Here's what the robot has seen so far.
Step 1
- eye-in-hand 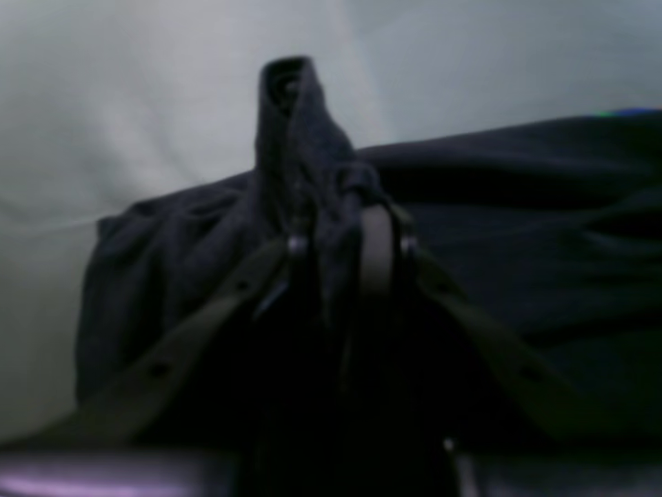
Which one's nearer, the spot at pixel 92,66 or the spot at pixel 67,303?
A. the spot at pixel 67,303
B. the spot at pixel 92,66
A

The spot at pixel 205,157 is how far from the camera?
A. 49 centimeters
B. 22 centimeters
B

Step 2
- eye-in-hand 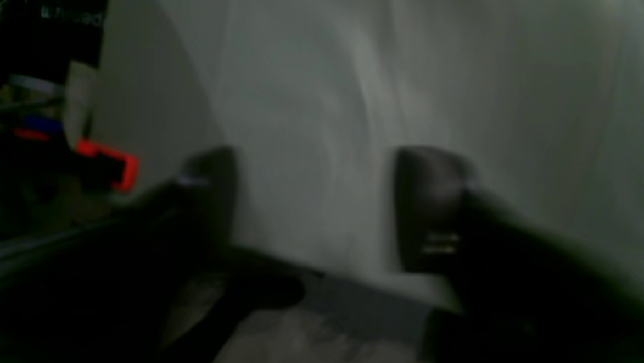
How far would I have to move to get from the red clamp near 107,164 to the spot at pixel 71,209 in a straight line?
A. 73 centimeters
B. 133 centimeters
B

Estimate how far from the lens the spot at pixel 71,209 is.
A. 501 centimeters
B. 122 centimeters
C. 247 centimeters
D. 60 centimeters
B

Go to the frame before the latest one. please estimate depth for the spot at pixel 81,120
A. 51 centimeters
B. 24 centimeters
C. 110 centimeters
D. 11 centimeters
B

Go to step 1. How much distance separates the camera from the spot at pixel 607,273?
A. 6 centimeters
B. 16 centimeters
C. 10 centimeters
B

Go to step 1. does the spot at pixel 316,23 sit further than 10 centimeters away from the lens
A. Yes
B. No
A

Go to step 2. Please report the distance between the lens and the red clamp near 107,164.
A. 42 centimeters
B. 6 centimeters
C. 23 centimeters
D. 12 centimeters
C

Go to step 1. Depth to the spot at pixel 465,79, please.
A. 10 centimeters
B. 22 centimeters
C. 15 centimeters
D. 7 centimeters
B

